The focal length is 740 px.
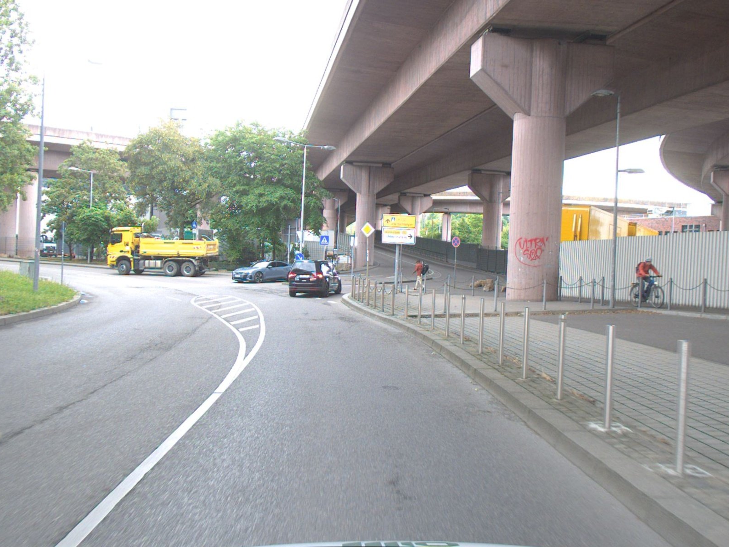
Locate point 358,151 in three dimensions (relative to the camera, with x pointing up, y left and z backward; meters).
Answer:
(10.66, 0.55, -67.40)

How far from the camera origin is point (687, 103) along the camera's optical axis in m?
40.6

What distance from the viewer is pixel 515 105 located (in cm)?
2828

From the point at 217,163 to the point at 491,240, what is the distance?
30251mm

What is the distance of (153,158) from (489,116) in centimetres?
2804

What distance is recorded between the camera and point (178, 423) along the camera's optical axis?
23.8ft

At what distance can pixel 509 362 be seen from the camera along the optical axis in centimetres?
1132

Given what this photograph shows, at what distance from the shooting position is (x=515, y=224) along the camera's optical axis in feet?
93.7

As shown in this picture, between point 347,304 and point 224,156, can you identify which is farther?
point 224,156

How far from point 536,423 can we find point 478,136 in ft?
218

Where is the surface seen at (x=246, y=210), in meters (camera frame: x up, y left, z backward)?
(5.13, 10.12, -62.86)

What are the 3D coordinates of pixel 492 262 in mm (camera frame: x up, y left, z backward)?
(1001, -12681, -73017)

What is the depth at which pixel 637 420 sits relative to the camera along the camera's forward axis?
24.7ft

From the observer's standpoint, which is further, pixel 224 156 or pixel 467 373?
pixel 224 156

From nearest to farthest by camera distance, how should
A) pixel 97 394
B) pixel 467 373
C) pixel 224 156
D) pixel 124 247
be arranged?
pixel 97 394 → pixel 467 373 → pixel 124 247 → pixel 224 156

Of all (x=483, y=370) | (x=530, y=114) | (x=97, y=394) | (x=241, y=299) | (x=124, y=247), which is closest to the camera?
(x=97, y=394)

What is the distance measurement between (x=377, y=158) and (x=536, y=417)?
66.1 m

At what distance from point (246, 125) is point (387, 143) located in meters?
12.7

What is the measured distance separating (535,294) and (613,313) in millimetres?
5860

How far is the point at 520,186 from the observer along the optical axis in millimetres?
28417

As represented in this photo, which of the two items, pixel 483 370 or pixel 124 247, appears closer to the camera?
pixel 483 370

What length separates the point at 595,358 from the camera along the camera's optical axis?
12.4 meters

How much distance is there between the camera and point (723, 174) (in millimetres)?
62648
